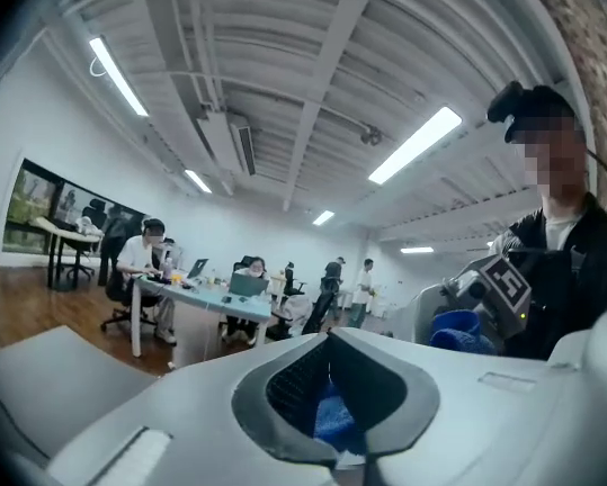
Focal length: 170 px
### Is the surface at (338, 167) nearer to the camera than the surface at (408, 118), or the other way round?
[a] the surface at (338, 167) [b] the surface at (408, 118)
[b]

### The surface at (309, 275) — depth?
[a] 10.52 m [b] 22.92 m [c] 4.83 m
[c]

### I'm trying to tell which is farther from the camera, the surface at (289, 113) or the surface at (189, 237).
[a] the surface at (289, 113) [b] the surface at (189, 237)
[b]

